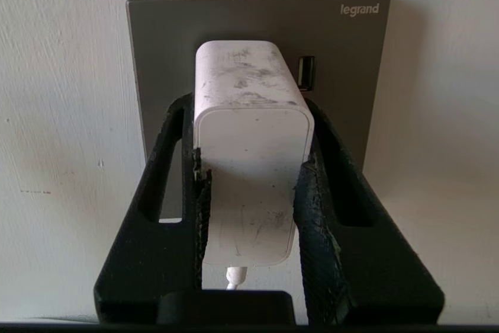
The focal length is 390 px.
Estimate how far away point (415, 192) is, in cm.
17.2
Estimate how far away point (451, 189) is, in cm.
17.1
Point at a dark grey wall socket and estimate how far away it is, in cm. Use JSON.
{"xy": [163, 43], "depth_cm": 13.7}
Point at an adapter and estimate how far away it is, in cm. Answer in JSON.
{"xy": [252, 144], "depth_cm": 10.2}
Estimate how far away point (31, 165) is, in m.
0.165
